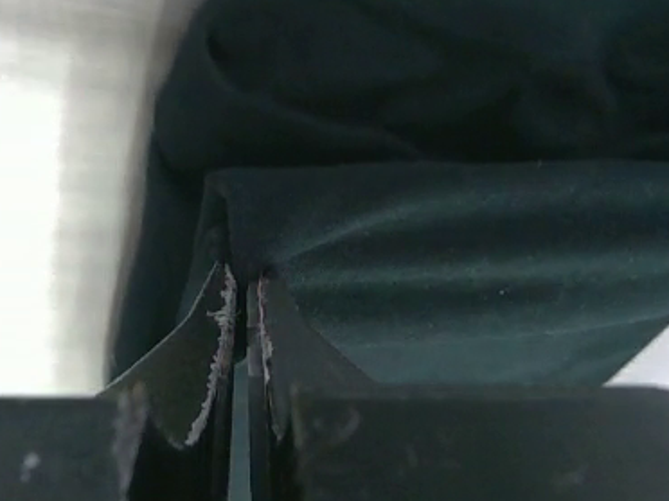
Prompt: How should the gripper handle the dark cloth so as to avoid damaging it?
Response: Grip gently and lift slowly.

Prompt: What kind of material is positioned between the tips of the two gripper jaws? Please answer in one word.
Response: Fabric

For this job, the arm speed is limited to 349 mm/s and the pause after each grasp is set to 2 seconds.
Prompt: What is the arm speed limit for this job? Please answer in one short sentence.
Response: The arm speed limit is 349 mm/s.

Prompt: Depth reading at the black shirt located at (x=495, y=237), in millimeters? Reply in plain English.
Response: The depth is 193 mm.

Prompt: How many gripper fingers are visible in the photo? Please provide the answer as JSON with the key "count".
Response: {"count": 2}

